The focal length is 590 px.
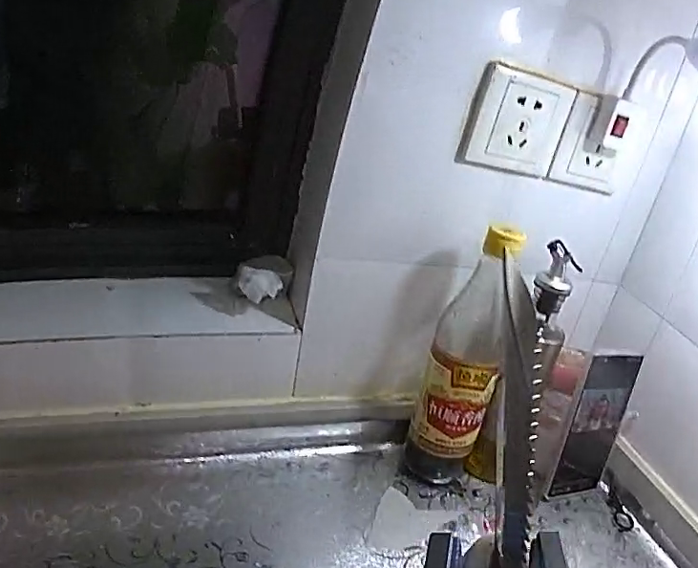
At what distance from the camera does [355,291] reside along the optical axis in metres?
0.521

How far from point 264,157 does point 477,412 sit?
1.026 feet

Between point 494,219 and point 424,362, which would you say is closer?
point 494,219

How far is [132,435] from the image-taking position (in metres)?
0.494

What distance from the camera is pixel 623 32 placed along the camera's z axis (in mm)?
459

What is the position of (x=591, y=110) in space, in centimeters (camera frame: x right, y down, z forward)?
(21.0, -16.6, 48.5)

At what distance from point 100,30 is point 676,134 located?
1.896 ft

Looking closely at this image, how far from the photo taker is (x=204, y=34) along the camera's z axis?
51.2 cm

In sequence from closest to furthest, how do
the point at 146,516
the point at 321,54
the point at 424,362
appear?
1. the point at 146,516
2. the point at 321,54
3. the point at 424,362

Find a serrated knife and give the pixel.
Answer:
(518, 431)

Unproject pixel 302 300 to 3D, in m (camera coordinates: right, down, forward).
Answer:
(-0.042, 0.014, 0.525)

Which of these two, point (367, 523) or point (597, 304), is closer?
point (367, 523)

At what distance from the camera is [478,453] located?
554mm

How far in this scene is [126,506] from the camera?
0.456 m

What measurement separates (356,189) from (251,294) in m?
0.128

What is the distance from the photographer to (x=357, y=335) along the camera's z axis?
1.778 feet

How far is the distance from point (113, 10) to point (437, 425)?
50.1cm

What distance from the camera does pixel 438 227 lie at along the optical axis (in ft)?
1.683
